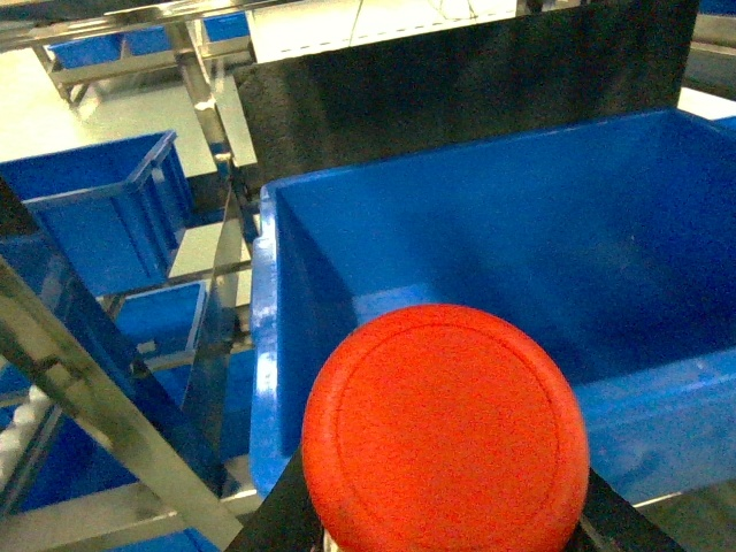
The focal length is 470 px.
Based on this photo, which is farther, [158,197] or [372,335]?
[158,197]

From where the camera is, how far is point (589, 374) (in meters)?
0.449

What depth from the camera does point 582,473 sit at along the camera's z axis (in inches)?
2.45

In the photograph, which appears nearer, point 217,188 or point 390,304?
point 390,304

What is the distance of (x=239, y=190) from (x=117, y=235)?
1.073 ft

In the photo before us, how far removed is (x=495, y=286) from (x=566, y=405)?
0.503m

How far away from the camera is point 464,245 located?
22.05 inches

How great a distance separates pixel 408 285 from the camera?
0.576 meters

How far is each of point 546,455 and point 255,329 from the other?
10.37 inches

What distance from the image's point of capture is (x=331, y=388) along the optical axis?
0.210ft

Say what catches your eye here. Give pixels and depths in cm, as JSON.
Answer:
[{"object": "large blue container", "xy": [267, 346], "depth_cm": 29.1}, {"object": "red button", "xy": [446, 422], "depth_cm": 6.5}]

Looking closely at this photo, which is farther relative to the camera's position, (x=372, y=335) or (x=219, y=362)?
(x=219, y=362)

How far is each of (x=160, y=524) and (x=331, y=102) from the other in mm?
417

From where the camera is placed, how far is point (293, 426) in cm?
26.0

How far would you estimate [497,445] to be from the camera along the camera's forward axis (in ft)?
0.203

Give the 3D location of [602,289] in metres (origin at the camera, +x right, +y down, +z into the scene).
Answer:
(0.254, 0.004, 0.536)

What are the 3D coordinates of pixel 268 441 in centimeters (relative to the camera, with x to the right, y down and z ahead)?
(-5.6, 7.8, 23.4)

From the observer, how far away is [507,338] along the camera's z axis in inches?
2.66
